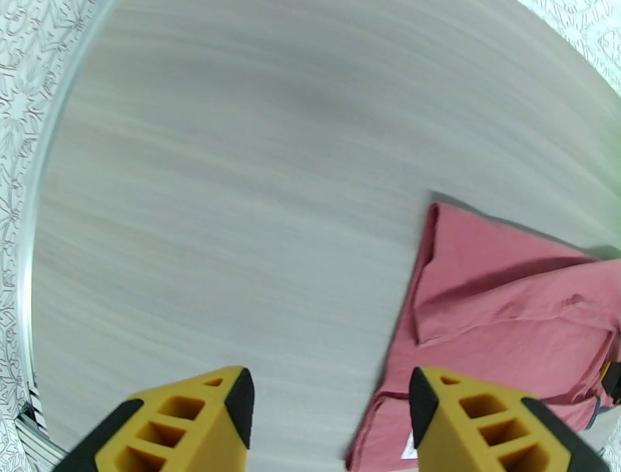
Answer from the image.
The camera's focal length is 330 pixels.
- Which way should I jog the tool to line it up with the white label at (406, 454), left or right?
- right
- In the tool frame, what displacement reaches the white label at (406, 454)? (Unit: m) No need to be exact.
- 0.09 m right, 0.25 m down, 0.07 m forward
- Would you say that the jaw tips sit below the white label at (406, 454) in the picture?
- nope
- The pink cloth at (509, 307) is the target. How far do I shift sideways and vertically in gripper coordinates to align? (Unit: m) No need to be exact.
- 0.19 m right, 0.12 m down
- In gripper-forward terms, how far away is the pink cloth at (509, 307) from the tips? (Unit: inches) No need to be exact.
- about 6 in
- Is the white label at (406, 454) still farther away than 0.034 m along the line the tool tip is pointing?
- yep
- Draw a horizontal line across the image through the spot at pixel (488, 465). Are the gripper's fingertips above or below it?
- above
